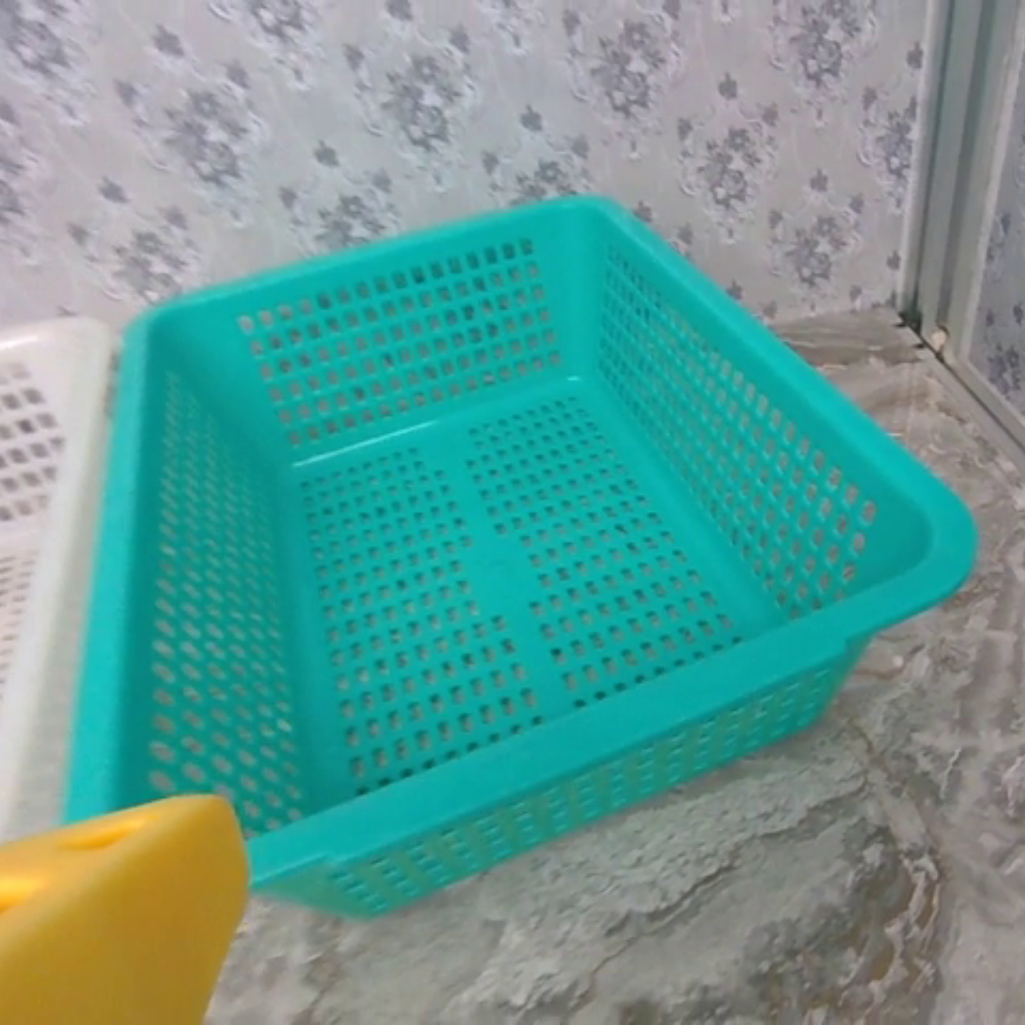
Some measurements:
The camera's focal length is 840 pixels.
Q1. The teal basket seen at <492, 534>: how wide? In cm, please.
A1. Around 26.4 cm across.

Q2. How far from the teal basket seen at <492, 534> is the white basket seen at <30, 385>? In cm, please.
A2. Close to 25.2 cm.

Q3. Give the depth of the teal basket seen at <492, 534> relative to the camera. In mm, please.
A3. 425 mm, roughly.

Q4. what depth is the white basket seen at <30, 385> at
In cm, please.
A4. Around 42.7 cm.

